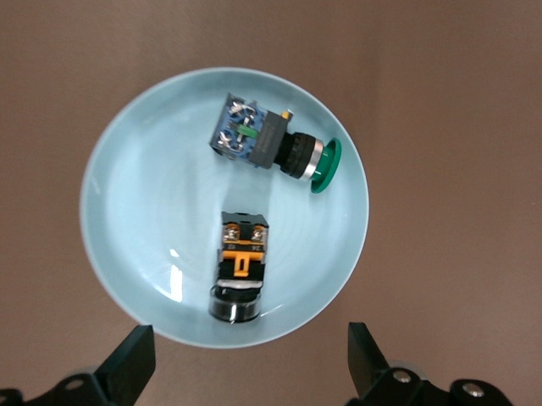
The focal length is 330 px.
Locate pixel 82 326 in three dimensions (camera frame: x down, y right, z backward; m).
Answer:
(0.083, -0.133, -0.227)

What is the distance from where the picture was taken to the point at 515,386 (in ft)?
0.997

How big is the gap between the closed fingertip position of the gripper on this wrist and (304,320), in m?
0.082

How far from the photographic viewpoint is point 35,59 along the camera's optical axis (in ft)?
0.642

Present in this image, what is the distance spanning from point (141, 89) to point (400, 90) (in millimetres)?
180

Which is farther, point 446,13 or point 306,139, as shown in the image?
point 446,13

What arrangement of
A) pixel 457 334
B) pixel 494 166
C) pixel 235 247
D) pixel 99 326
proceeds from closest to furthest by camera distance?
pixel 235 247 < pixel 99 326 < pixel 494 166 < pixel 457 334

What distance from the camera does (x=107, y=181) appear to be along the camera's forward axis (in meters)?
0.206

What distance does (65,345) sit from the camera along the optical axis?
22.7 cm

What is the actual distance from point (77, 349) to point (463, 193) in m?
0.313

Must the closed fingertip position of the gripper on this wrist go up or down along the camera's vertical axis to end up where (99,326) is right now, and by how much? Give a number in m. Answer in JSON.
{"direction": "down", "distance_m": 0.023}

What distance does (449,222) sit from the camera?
0.263 metres

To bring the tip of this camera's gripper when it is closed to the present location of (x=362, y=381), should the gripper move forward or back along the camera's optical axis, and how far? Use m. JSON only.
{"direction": "back", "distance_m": 0.041}

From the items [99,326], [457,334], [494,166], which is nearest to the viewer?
[99,326]

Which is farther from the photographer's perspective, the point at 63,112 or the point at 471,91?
the point at 471,91

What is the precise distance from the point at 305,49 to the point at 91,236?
0.604 ft

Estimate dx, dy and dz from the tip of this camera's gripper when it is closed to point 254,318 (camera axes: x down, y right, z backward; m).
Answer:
(0.020, -0.004, -0.076)

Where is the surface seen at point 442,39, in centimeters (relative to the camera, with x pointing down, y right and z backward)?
(-12.2, 12.3, -23.7)

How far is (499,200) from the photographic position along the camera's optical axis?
26.8 cm

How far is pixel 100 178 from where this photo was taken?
0.656ft

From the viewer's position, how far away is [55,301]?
22.1cm

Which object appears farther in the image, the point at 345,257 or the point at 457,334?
the point at 457,334

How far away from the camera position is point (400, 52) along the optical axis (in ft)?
0.765

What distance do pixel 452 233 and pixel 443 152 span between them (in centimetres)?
6.6

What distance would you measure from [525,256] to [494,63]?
165 mm

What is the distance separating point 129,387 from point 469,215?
0.264 m

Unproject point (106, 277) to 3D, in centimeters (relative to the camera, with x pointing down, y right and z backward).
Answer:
(4.4, -10.6, -20.5)
